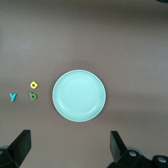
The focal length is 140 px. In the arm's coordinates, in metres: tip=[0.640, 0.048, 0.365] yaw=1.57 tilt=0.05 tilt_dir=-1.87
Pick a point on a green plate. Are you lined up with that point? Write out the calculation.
Green plate: pixel (79, 96)
Spot straight below the gripper: (81, 90)
Gap right in the picture ≈ -0.007 m
Gap up in the picture ≈ -0.022 m
Picture right, in the arm's axes = (cos(yaw), sin(yaw)) = (cos(1.57), sin(1.57)) = (0.001, 1.000)
Picture up, in the arm's axes = (-sin(yaw), cos(yaw)) = (-1.000, 0.001)
Move = gap right × picture right + gap up × picture up = -0.007 × (0.001, 1.000) + (-0.022) × (-1.000, 0.001) = (0.022, -0.007) m
Goal = tip + move = (0.640, 0.048) + (0.022, -0.007) = (0.662, 0.041) m
Length of the move = √(0.022² + (-0.007)²) = 0.023 m
Lined up (within 0.02 m)? 0.023 ≥ 0.02, so no
